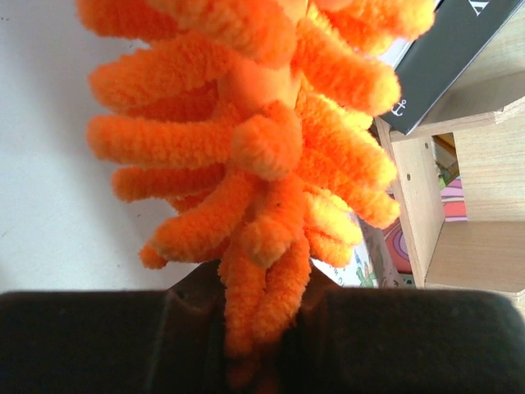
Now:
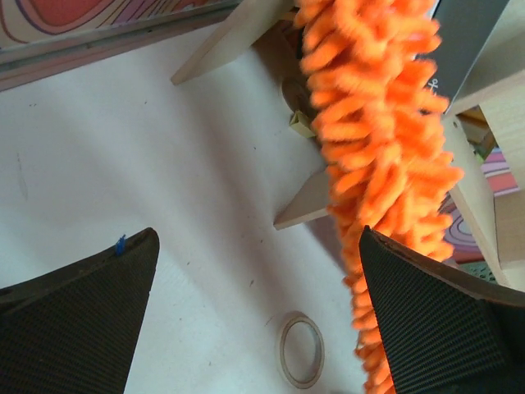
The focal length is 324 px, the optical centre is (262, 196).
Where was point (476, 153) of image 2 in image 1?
[440, 176]
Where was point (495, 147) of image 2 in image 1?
[458, 176]
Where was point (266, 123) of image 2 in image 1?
hidden
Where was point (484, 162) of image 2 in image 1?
[445, 187]
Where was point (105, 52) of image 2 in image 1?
out of view
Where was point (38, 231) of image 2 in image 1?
out of view
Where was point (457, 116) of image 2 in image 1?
[433, 137]
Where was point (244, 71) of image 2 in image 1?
hidden
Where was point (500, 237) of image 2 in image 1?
[434, 259]
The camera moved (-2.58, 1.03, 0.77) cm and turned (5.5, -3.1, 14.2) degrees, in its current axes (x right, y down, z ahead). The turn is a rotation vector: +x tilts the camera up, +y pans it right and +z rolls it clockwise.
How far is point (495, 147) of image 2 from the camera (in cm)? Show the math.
Same point in image 1: (458, 176)
Lens distortion: small
Without the rotation = (458, 176) rotated by (-5.5, 3.1, -14.2) degrees = (473, 156)
Disparity in x = 473 − 495 = -22 px
Pixels from centre = 473 − 262 = 211 px
Depth = (focal length × move right − pixels from centre × move ahead) ÷ disparity = (324 × (-2.58) − 211 × 0.77) ÷ (-22) = (-835.92 − 162.47) ÷ (-22) = -998.39 ÷ (-22) = 45.4 cm
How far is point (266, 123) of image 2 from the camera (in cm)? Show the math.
Same point in image 1: hidden, so can't triangulate
Depth ≈ 55.0 cm
